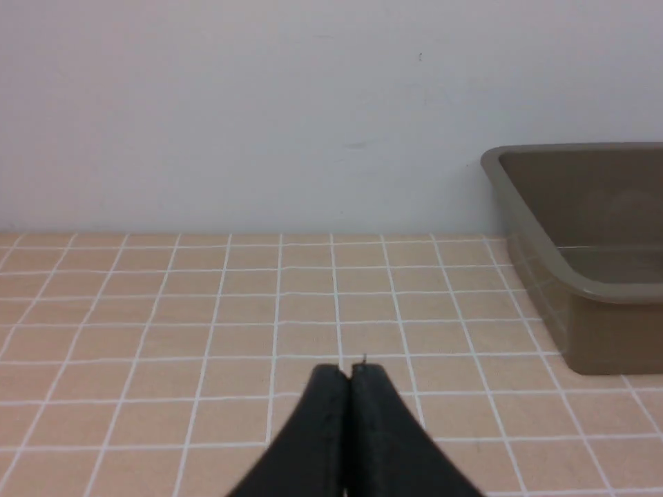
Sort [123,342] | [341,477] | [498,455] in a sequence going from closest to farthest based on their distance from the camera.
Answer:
[341,477], [498,455], [123,342]

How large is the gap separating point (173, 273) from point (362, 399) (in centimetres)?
45.0

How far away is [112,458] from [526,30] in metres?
0.431

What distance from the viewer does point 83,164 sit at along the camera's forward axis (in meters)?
0.553

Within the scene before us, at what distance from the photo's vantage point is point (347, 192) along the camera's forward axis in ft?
1.889

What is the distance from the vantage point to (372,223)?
595 millimetres

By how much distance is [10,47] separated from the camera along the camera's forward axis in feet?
1.628

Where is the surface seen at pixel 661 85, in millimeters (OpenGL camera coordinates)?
(276, 136, -524)

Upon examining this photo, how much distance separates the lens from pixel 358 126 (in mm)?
540

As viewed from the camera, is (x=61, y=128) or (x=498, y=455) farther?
(x=61, y=128)

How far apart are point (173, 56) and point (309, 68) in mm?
108

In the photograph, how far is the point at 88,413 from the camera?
38.9cm

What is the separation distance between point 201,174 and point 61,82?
13.3 centimetres

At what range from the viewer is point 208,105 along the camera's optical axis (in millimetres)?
527

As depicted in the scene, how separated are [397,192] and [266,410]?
10.20 inches

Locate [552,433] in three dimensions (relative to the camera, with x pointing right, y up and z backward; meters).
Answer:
(0.138, -0.116, -0.388)

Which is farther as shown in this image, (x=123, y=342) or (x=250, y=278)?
(x=250, y=278)

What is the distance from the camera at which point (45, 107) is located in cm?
52.4

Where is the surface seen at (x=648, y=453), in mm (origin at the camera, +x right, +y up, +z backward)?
(192, -124, -377)

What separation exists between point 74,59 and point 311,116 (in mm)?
193

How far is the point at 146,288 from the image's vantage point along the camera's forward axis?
508 mm

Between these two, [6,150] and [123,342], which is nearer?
[123,342]

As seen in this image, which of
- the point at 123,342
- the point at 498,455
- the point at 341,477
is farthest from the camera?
the point at 123,342
